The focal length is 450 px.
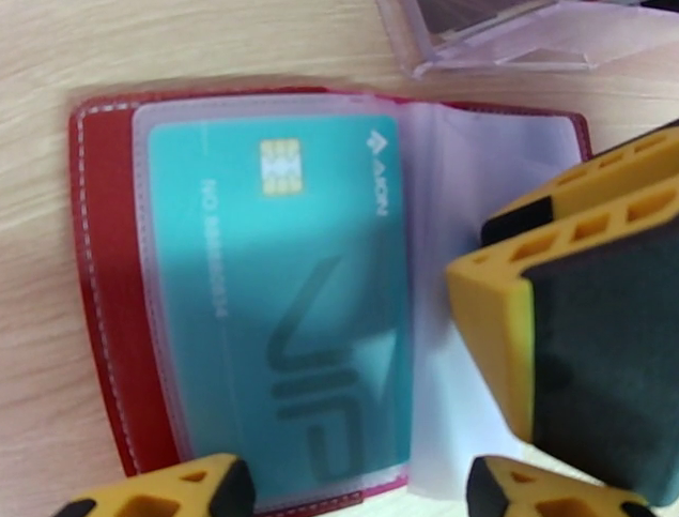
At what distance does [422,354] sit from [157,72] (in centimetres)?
9.2

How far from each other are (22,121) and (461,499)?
6.15 inches

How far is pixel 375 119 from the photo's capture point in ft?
0.32

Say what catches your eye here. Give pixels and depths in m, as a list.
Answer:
- dark-red card holder (107, 275): 0.083 m
- teal credit card (294, 297): 0.094 m

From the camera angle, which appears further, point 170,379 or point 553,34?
point 553,34

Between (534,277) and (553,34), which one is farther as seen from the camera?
(553,34)

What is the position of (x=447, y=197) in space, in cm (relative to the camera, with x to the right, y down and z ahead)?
(2.7, -1.5, 10.9)

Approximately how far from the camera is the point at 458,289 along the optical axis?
3.53 inches

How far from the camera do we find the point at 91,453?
85mm

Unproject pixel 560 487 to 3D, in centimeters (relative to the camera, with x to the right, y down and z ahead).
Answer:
(4.3, 4.5, 7.0)

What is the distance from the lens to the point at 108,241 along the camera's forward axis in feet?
0.27

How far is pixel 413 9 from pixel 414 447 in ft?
0.38

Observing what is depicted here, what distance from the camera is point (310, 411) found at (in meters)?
0.10

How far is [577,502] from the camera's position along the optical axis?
0.07 metres

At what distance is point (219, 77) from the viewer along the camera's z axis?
0.10 meters

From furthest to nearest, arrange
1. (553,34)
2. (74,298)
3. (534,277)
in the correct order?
1. (553,34)
2. (74,298)
3. (534,277)

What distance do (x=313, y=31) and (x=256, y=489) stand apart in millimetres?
113

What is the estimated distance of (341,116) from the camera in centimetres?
9.6
